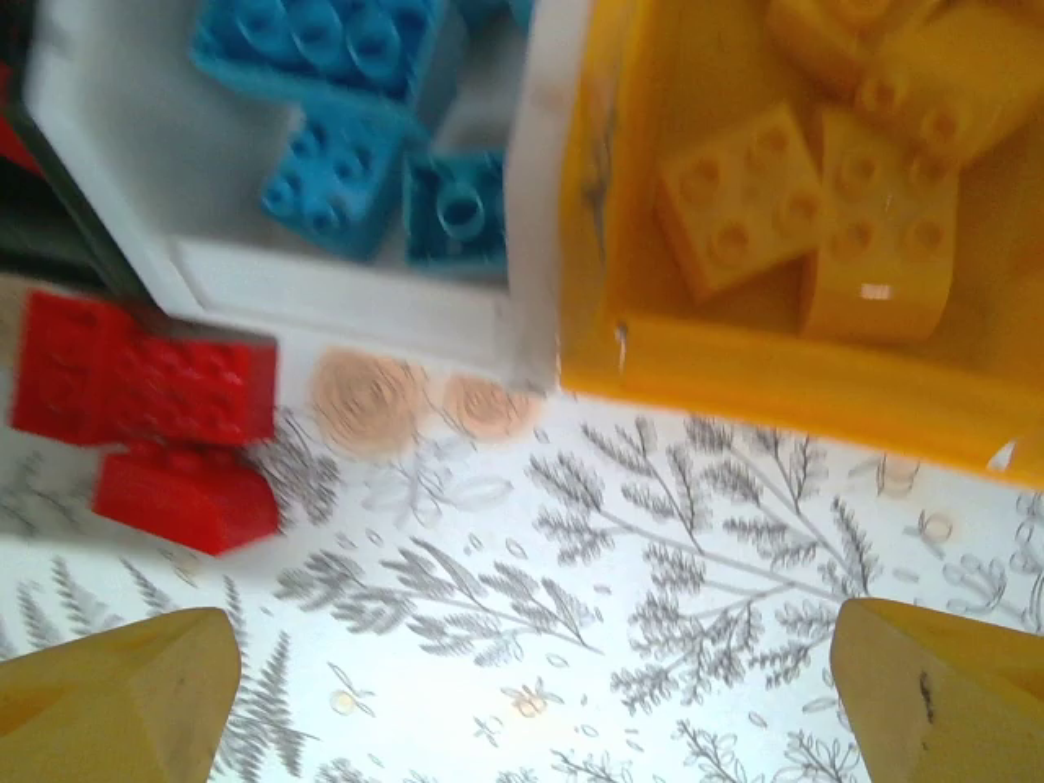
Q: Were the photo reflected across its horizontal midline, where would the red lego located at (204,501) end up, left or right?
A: left
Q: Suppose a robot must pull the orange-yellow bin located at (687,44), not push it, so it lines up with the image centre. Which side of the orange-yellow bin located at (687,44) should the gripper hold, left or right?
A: left
